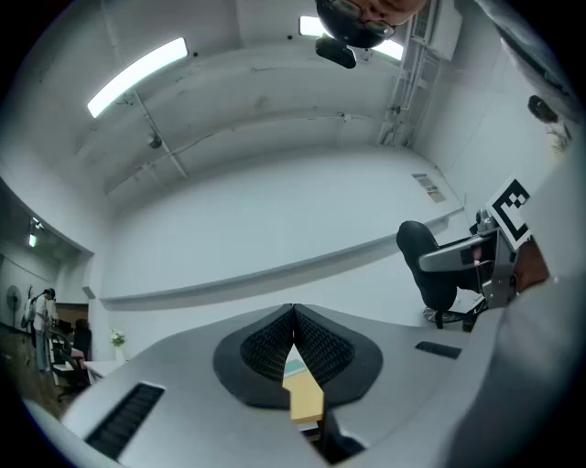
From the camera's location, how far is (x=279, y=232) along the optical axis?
119.0cm

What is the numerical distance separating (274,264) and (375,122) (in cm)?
261.2

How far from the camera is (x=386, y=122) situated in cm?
165.3

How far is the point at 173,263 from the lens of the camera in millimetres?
1068

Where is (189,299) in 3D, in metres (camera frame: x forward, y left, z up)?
(1.066, 0.996, -0.617)

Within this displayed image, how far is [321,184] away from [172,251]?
1745 millimetres

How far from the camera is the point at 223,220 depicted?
1.279 meters

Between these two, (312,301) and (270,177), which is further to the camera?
(270,177)

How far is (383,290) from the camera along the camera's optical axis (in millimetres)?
1055

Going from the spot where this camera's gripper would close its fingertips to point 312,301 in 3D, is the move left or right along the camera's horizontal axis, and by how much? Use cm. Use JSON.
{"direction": "right", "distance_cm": 14.9}

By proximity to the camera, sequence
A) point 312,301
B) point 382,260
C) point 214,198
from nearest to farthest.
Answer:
1. point 312,301
2. point 382,260
3. point 214,198

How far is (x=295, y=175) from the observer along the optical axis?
5.118 ft

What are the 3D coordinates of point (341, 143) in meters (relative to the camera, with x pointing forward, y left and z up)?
(1.851, -0.757, 1.438)

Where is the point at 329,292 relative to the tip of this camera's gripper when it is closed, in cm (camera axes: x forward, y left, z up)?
(97.3, -29.1, -42.3)

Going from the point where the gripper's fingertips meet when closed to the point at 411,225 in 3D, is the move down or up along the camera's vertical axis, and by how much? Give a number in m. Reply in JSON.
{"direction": "up", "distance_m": 0.069}

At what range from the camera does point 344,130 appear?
173.1 centimetres

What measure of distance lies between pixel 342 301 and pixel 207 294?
47.22 inches

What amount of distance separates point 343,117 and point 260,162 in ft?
4.415

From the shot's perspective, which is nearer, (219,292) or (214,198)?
(219,292)

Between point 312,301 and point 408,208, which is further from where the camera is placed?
point 408,208

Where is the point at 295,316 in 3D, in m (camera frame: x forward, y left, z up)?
(0.101, -0.002, -0.065)

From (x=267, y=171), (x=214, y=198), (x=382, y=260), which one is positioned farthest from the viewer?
(x=267, y=171)

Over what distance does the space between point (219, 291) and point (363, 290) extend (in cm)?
127.0

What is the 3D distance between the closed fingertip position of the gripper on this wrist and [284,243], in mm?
1031

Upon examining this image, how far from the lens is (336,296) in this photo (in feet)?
3.478

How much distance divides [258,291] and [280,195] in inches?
37.82

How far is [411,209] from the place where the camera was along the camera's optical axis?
4.254 ft
